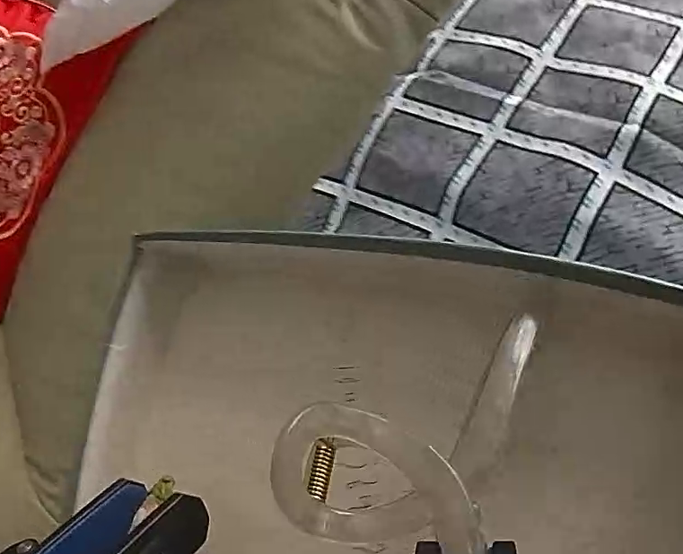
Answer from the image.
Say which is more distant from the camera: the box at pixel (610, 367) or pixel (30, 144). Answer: Pixel (30, 144)
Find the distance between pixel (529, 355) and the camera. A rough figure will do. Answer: 14 cm
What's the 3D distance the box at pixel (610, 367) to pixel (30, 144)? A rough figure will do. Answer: 67 cm
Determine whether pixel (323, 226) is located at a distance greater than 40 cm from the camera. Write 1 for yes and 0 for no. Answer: 0
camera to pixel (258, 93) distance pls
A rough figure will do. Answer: 40 cm
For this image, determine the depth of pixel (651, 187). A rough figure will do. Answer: 14 cm
